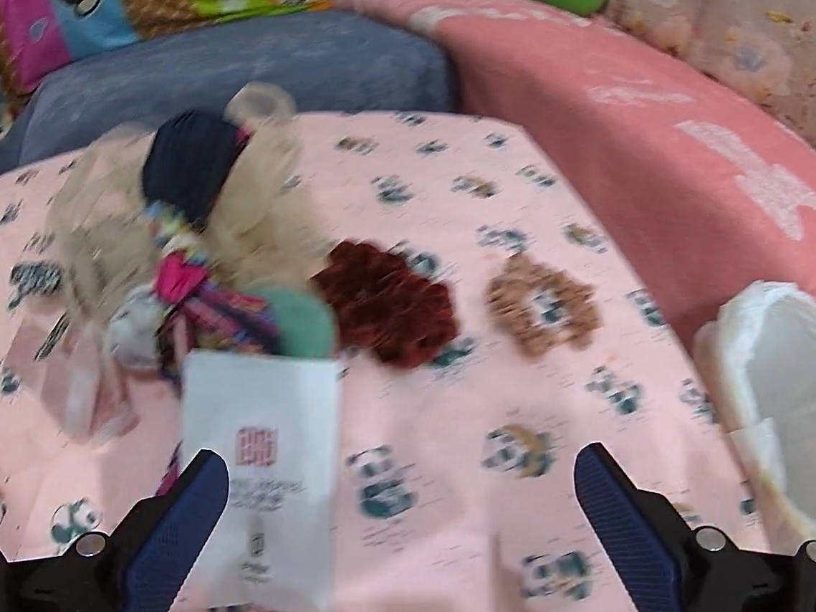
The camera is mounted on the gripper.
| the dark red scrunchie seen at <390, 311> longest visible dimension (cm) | 8 |
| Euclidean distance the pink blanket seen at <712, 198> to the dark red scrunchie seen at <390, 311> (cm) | 38 |
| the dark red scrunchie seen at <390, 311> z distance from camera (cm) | 23 |
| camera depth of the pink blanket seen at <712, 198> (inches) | 14 |
